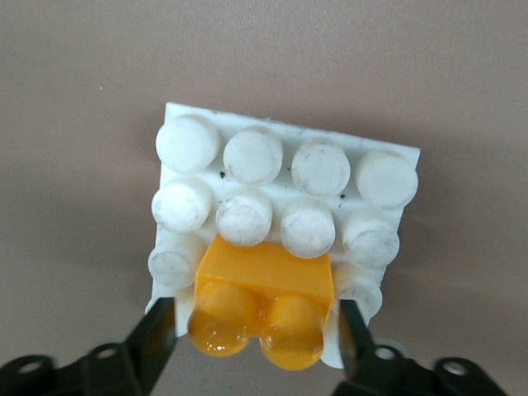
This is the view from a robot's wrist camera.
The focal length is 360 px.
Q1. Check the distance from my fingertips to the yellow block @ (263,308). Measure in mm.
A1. Approx. 9 mm.

